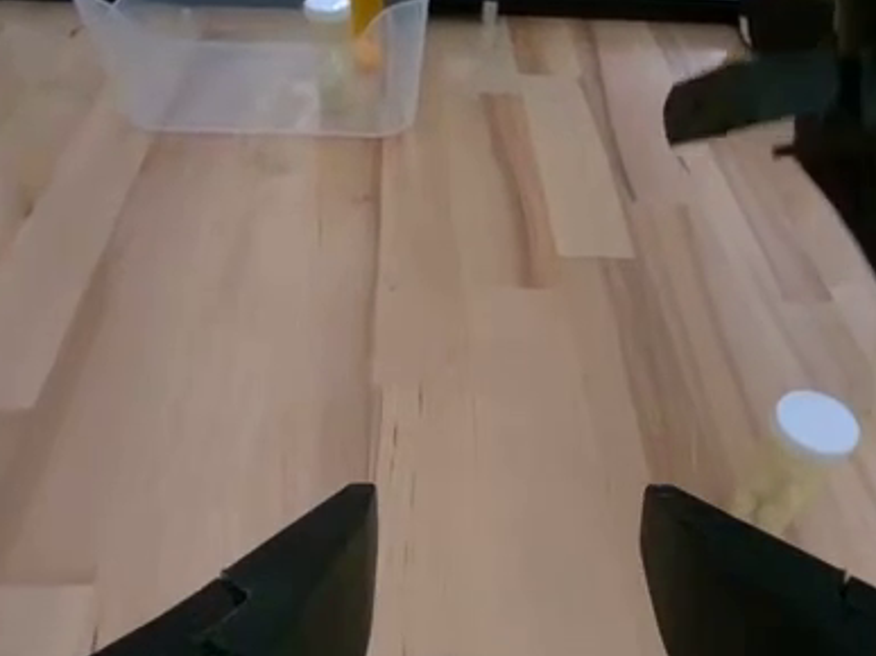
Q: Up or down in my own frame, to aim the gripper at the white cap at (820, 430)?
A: down
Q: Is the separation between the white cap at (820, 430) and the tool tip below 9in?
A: yes
